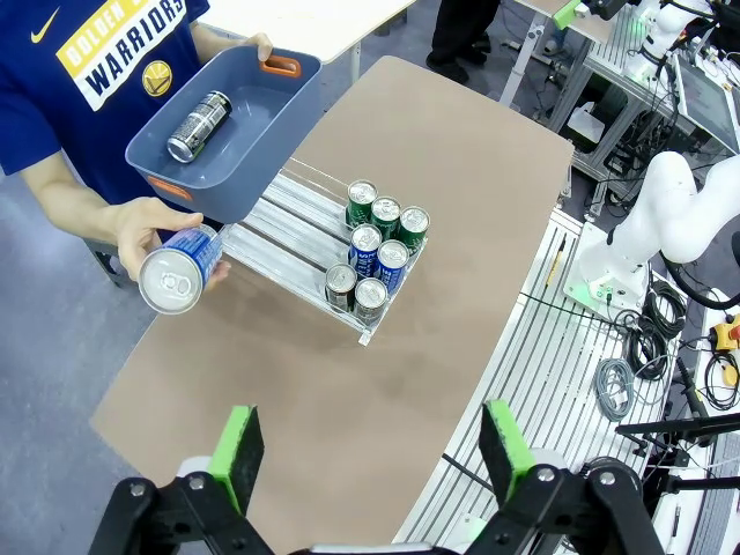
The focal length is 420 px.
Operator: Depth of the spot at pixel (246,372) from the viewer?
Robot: 0.721m
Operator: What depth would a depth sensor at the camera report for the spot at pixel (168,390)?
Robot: 0.695m
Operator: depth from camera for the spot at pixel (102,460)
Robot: 1.370m
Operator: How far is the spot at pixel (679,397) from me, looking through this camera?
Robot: 0.911m
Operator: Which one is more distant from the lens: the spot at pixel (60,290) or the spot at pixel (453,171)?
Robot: the spot at pixel (60,290)
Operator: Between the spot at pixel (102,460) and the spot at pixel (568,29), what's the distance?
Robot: 4.123m
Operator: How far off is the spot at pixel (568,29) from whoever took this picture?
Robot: 2.690m
